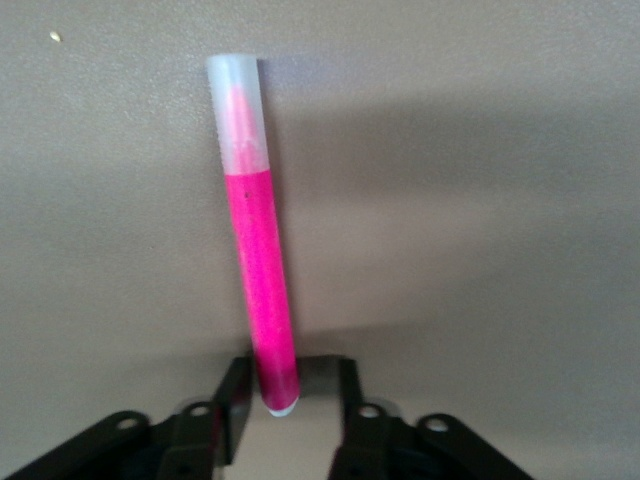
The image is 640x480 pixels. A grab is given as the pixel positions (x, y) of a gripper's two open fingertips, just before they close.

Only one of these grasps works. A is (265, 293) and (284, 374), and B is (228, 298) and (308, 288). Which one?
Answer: B

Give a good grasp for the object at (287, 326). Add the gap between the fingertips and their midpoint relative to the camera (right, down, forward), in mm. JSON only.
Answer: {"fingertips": [[212, 259], [313, 251]], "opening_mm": 37, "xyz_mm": [-21, 5, 138]}

